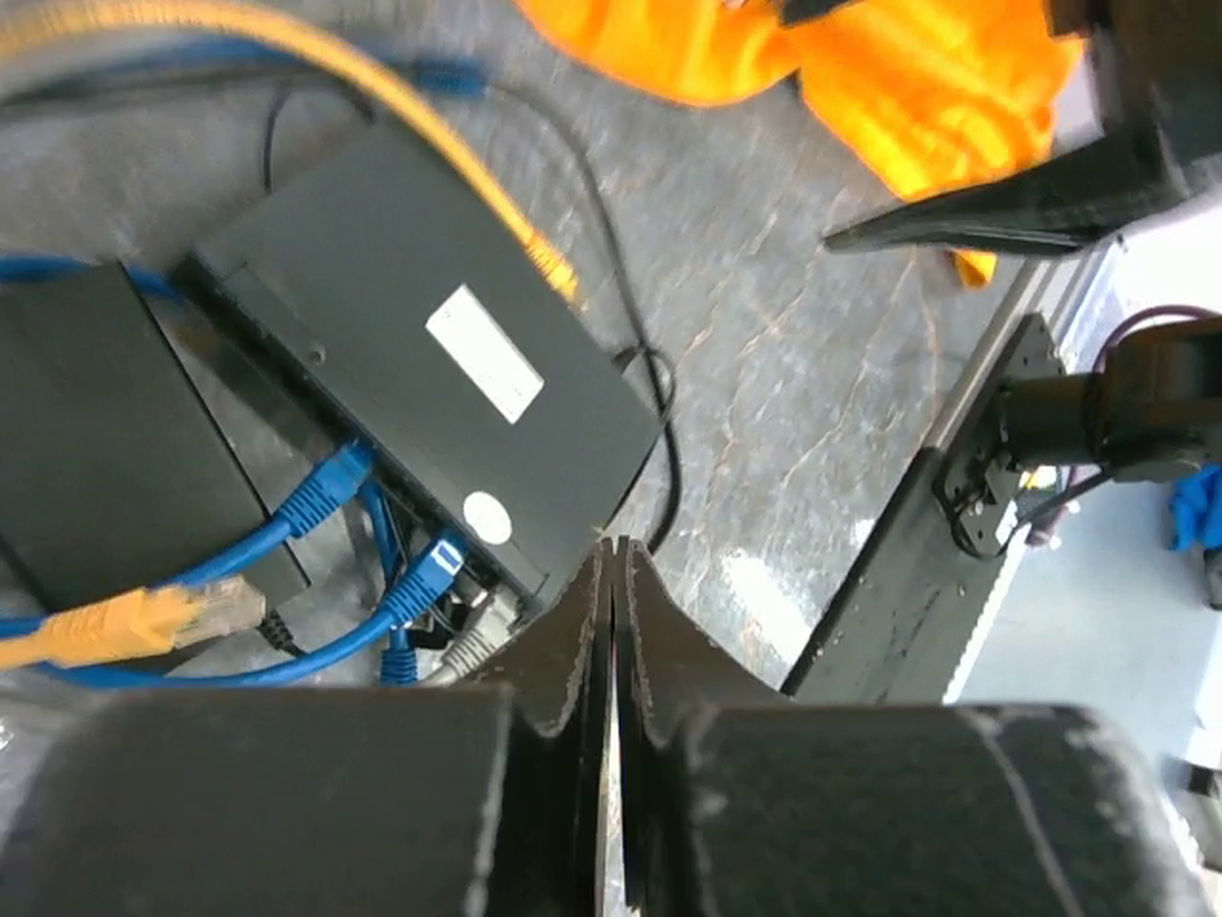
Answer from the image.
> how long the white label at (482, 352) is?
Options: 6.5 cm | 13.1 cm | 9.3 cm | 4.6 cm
4.6 cm
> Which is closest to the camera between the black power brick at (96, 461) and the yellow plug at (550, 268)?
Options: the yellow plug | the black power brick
the black power brick
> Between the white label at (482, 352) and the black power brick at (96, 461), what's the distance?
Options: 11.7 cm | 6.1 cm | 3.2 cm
11.7 cm
